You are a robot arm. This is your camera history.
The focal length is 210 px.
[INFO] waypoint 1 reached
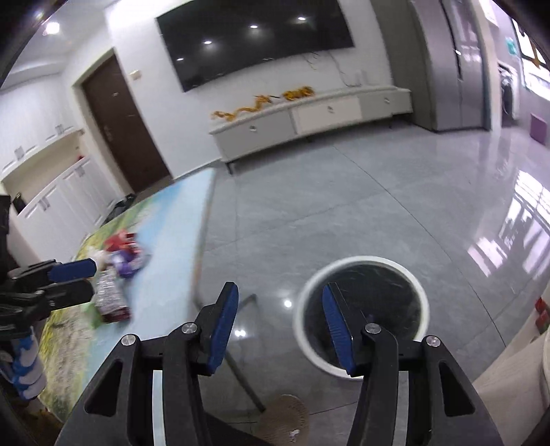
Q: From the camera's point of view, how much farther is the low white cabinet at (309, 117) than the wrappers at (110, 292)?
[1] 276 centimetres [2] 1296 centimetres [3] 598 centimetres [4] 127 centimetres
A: 4
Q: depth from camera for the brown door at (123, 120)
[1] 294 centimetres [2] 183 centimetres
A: 2
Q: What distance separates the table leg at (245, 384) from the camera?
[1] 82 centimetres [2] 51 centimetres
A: 2
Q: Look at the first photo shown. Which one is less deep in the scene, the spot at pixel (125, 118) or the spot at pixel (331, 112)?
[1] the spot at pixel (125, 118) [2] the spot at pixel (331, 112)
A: 2
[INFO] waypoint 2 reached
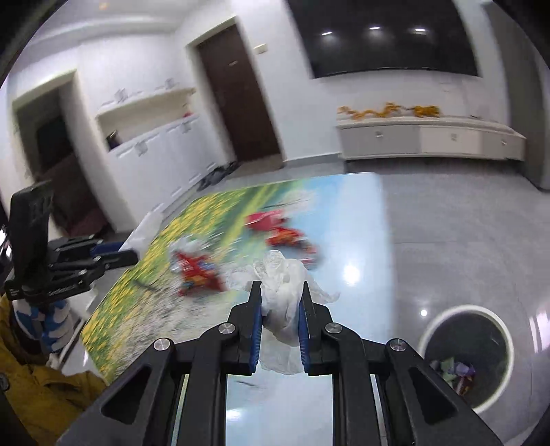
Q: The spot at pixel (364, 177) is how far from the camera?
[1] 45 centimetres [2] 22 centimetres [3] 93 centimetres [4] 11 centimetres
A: 1
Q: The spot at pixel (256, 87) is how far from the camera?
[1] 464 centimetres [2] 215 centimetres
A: 2
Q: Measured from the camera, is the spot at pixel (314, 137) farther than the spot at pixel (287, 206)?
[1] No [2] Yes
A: 2
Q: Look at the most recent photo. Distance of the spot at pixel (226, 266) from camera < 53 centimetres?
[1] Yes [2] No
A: 1
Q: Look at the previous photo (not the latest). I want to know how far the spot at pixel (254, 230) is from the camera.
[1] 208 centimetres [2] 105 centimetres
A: 2
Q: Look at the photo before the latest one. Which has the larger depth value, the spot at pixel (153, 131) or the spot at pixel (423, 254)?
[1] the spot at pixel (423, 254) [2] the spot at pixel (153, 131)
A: 2
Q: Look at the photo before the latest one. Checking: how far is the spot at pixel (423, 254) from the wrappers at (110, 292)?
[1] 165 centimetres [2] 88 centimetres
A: 2
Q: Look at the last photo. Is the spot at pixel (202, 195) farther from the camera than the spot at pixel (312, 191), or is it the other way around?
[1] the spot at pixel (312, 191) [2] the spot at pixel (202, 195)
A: 2
